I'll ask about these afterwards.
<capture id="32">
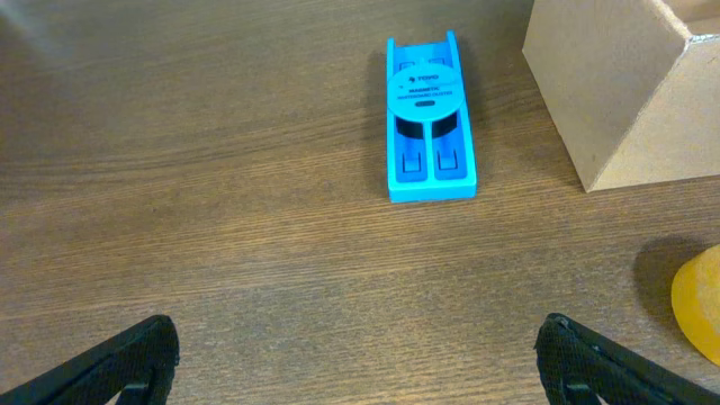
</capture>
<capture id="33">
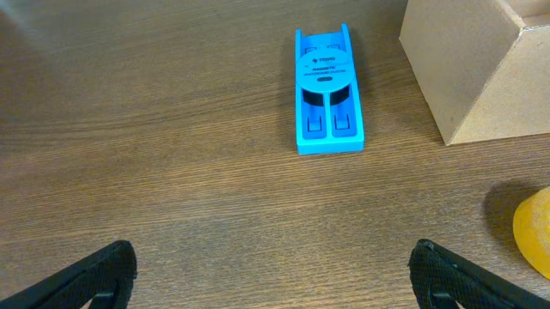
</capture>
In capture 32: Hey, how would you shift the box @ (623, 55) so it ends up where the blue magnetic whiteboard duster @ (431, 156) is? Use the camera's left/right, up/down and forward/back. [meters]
left 0.077, down 0.038, forward 0.057

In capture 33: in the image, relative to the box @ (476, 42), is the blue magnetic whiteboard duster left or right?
left

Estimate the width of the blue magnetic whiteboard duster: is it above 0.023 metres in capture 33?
yes

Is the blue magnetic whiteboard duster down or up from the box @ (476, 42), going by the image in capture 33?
down

